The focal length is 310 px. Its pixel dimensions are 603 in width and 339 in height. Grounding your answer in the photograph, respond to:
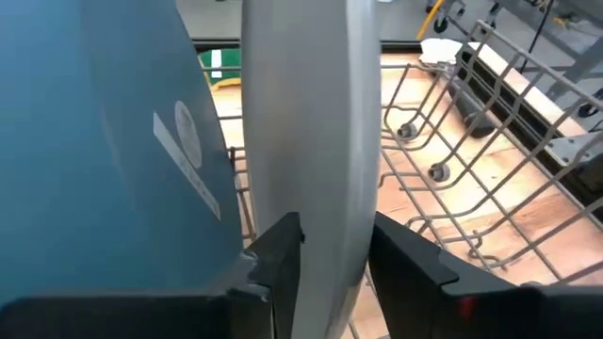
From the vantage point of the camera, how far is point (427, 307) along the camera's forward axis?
0.063 metres

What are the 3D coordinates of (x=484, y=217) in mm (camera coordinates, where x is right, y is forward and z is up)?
(234, 391, -59)

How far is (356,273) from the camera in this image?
0.089 m

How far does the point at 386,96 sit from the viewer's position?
519 millimetres

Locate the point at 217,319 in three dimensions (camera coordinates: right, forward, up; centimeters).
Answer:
(-1.0, 3.6, -1.8)

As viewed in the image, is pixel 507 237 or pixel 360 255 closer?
pixel 360 255

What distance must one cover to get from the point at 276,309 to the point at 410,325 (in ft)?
0.107

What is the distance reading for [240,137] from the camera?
1.262 feet

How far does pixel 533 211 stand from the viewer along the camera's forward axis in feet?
1.374

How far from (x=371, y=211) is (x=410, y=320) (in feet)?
0.092

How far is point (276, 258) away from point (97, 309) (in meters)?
0.039

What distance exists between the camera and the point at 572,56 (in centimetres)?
178.0

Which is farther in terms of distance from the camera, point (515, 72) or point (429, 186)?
point (515, 72)

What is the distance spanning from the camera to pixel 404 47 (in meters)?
0.615

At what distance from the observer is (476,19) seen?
2.851 metres

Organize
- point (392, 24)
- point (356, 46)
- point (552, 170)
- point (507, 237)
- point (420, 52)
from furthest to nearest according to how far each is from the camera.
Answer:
point (392, 24) > point (420, 52) > point (552, 170) > point (507, 237) > point (356, 46)

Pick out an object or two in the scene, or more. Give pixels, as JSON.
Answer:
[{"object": "grey plate", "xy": [301, 112]}]
